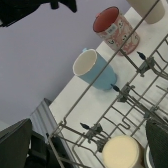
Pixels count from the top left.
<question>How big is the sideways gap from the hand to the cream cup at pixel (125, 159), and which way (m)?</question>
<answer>right: 0.056m</answer>
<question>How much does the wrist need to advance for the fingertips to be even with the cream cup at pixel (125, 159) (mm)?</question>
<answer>33mm</answer>
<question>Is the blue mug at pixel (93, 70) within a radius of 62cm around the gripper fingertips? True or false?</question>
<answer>true</answer>
